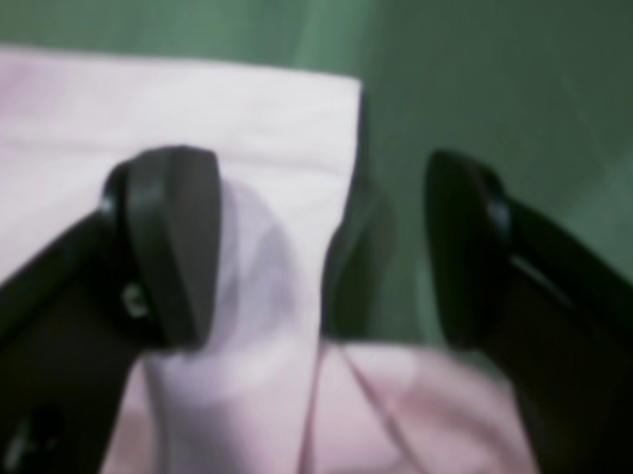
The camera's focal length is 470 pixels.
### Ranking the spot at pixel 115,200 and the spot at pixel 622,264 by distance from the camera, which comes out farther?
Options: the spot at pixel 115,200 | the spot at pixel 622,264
the spot at pixel 622,264

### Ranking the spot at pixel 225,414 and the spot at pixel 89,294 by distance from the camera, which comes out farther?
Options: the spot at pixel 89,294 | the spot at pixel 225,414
the spot at pixel 225,414

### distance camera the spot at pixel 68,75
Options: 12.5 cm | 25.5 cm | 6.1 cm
12.5 cm

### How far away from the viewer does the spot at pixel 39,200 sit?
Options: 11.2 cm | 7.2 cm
11.2 cm

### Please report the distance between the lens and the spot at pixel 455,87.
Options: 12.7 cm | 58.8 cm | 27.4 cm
12.7 cm

